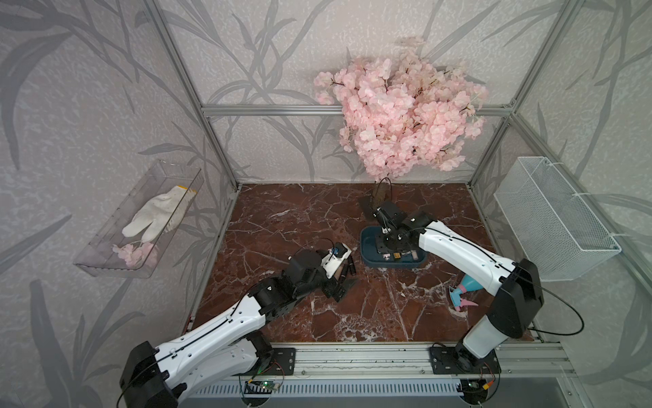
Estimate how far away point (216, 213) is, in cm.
111.4
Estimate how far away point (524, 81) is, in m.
0.882
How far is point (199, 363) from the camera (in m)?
0.453
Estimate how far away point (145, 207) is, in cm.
69.5
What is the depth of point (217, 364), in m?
0.541
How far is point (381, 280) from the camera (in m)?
0.921
